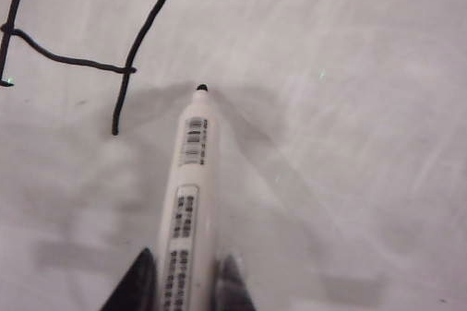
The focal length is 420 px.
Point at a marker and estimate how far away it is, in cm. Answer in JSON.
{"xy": [185, 207], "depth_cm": 10.9}
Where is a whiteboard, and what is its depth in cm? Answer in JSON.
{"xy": [363, 68], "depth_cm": 16.7}
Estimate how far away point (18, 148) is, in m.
0.21
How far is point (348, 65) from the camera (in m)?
0.17
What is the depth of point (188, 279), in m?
0.09
